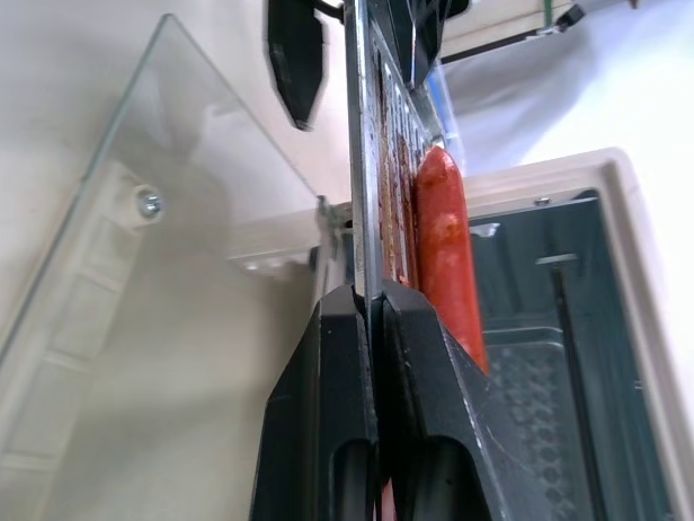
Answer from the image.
Please tell me the depth of the point at column 578, row 217 as seen from the camera. In millimeters, please.
That's 236 mm.
Which of the dropped door at column 122, row 281 or the point at column 509, row 213 is the shorter distance from the camera?
The closer one is the dropped door at column 122, row 281.
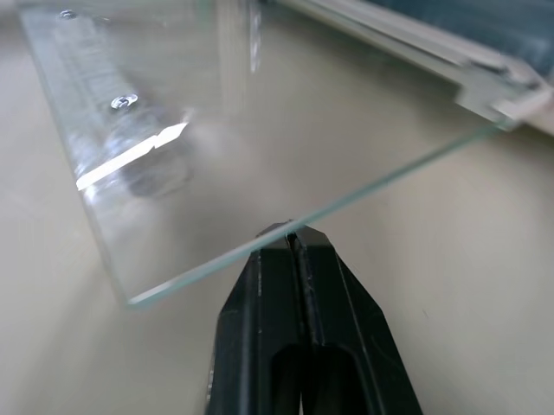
Please tell me the depth of the point at column 308, row 262 as seen from the camera. In millimeters, please.
That's 71 mm.
Which of the point at column 443, row 33 or the point at column 448, row 347 is the shorter distance from the camera?
The closer one is the point at column 448, row 347.
